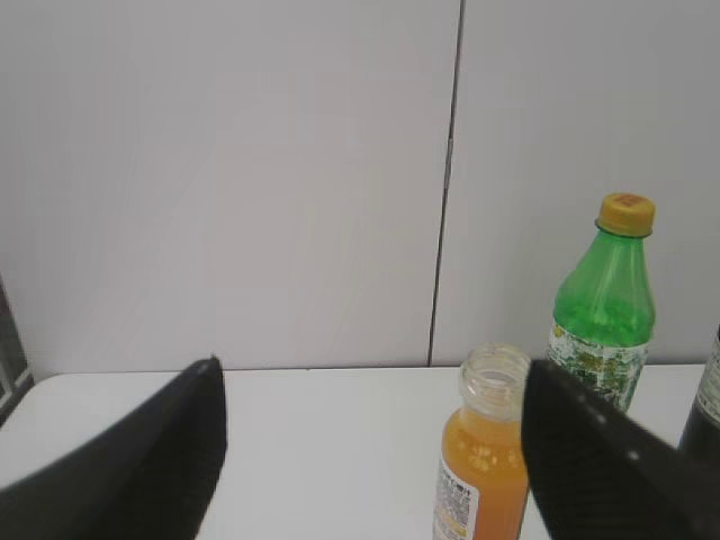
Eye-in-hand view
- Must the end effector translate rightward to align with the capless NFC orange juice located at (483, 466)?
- Yes.
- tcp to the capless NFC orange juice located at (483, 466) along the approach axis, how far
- 134 mm.
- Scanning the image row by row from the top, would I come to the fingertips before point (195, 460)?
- Yes.
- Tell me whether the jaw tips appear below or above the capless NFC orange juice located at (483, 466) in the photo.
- Above.
